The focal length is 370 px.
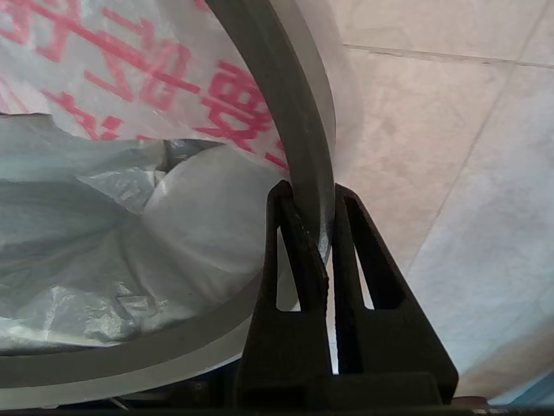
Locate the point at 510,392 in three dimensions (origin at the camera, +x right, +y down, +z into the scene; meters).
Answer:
(0.657, 0.518, 1.010)

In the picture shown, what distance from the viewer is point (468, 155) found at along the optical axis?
457mm

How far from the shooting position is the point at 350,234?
10.6 centimetres

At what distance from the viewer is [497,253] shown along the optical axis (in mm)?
592

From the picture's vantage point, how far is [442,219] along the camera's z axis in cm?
53.3

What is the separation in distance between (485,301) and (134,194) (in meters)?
0.703

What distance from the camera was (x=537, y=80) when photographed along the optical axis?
391 mm

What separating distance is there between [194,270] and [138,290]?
30 mm

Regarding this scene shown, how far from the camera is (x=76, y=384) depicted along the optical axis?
0.588 feet

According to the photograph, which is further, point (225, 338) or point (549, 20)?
point (549, 20)

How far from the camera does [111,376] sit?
0.178 metres

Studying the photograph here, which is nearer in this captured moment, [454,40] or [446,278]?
[454,40]

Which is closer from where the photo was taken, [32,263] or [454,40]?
[32,263]

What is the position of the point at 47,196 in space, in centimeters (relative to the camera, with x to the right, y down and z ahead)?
(-12.2, -0.6, 20.0)

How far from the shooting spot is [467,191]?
49.9 cm

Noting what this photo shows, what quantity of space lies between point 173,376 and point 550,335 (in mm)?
940

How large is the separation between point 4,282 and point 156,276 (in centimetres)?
7.5

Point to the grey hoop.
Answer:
(297, 115)
